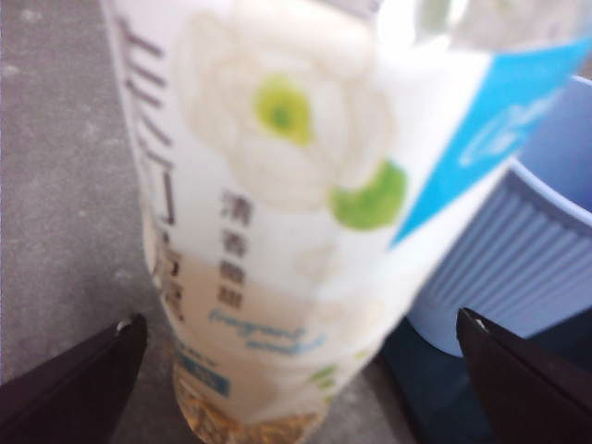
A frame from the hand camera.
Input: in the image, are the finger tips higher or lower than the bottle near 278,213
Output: Lower.
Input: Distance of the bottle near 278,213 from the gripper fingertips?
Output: Approx. 7.9 cm.
